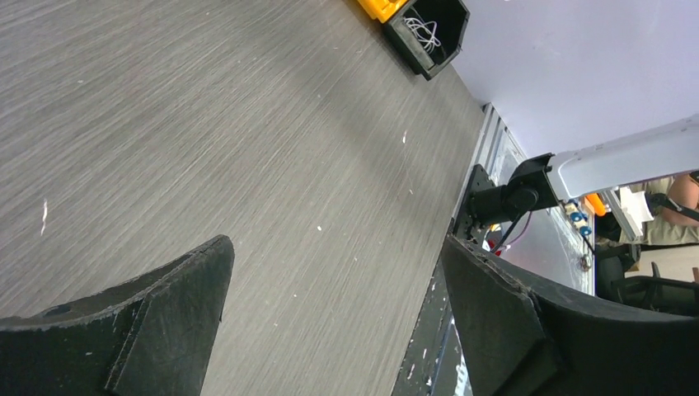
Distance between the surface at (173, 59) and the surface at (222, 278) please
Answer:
29.2 cm
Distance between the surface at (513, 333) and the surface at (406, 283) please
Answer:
40.0 cm
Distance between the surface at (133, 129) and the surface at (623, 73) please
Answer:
81.7 cm
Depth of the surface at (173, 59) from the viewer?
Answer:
34.2 cm
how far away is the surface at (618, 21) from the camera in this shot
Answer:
62.2 cm
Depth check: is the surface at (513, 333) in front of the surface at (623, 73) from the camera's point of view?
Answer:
yes
